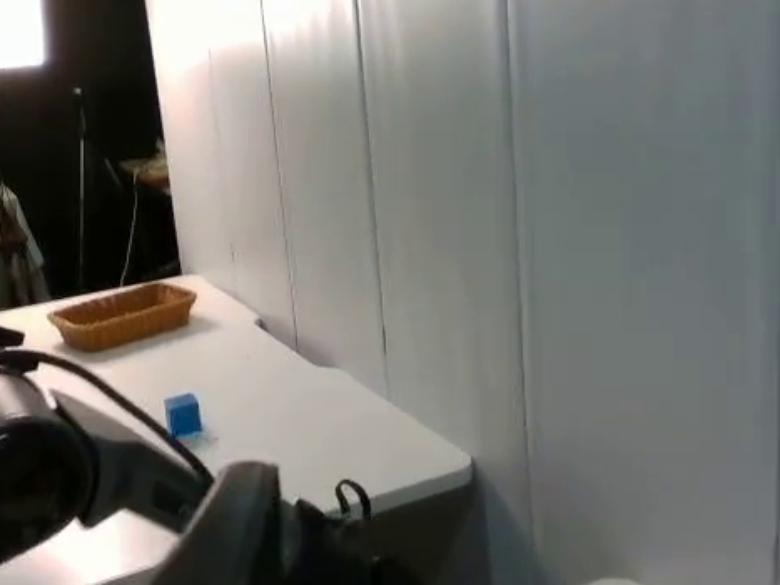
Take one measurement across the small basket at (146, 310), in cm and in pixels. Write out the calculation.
True size ~ 30.2 cm
Edges: (62, 335), (197, 295)
Size in pixels = sqrt((197 - 62)**2 + (335 - 295)**2) = 141 px
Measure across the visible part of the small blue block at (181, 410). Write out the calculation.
True size ~ 6.8 cm
Edges: (179, 394), (186, 435)
Size in pixels = sqrt((186 - 179)**2 + (435 - 394)**2) = 42 px
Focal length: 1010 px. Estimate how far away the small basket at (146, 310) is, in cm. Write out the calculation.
Distance from the camera = focal length * true size / size in pixels = 1010 * 30.2 / 141 = 216.3 cm
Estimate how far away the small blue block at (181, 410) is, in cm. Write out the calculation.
Distance from the camera = focal length * true size / size in pixels = 1010 * 6.8 / 42 = 163.5 cm
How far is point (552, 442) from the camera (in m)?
1.233
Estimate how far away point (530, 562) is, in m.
1.339
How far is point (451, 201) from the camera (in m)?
1.341
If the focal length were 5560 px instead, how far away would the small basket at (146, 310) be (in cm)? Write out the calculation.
Distance from the camera = focal length * true size / size in pixels = 5560 * 30.2 / 141 = 1190.9 cm
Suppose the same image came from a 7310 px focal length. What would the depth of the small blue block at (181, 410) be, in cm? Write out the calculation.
Distance from the camera = focal length * true size / size in pixels = 7310 * 6.8 / 42 = 1183.5 cm
